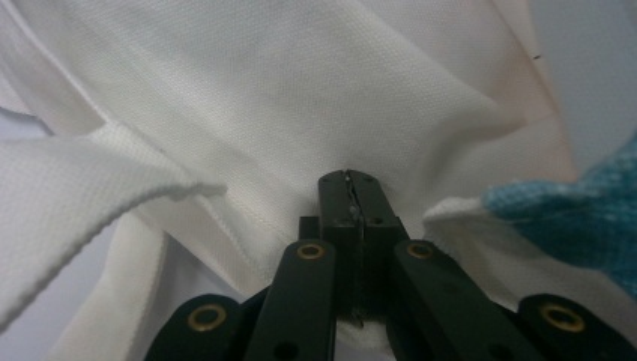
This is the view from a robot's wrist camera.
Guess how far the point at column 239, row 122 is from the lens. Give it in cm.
About 13.4cm.
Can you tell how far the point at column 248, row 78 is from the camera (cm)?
About 12.7cm.
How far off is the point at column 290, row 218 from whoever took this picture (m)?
About 0.136m.
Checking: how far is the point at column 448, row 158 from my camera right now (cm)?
About 12.6cm.
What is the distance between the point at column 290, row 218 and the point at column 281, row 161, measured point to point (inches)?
About 0.9in.
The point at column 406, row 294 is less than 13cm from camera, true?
Yes.
